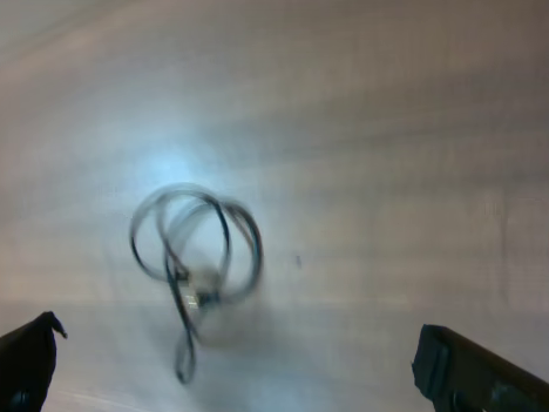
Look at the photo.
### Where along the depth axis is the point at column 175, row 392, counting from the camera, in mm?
Its depth is about 462 millimetres.

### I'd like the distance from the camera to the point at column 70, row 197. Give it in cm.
51.6 centimetres or so.

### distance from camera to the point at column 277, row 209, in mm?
Around 399 millimetres.

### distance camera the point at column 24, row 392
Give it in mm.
Depth: 78 millimetres.

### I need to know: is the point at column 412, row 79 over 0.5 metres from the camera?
No.

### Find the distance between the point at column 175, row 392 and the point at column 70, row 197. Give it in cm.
Roughly 29.9 centimetres in a straight line.

